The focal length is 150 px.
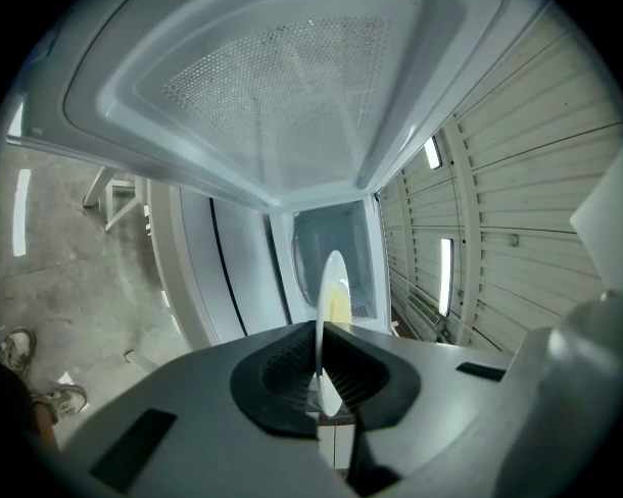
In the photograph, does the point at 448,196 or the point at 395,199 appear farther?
the point at 395,199

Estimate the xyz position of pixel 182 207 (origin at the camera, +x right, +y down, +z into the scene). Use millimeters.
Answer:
(-131, -42, 128)

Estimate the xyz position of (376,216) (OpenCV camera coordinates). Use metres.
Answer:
(0.136, -0.068, 0.305)

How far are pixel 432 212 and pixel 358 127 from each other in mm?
3159

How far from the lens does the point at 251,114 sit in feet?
0.261

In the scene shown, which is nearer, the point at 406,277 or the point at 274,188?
the point at 274,188

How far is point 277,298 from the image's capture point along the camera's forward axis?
339mm

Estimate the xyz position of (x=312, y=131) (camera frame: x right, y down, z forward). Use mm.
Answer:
(0, -98, 109)

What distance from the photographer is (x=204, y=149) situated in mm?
95

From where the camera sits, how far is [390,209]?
406.6 centimetres

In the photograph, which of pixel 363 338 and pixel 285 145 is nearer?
pixel 363 338

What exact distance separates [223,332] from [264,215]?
9.66 inches

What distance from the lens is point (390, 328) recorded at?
1.066 feet

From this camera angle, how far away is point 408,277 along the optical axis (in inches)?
132.95

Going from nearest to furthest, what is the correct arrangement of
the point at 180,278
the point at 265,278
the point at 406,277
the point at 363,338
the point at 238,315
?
the point at 363,338 < the point at 180,278 < the point at 238,315 < the point at 265,278 < the point at 406,277

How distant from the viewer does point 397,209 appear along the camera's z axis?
3602 millimetres

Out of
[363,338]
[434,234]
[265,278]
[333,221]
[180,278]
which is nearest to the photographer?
[363,338]

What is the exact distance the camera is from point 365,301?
43.3 centimetres

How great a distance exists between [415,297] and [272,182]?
13.068 ft

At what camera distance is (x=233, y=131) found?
3.50 inches

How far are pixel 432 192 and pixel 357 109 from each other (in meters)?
3.115

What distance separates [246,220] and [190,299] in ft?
0.549

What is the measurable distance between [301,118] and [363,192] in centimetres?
20.5
